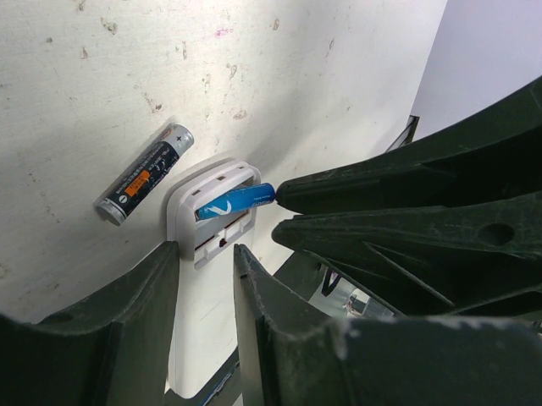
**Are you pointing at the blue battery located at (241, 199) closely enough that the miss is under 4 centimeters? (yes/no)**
yes

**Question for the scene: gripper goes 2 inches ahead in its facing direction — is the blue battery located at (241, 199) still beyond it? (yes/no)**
no

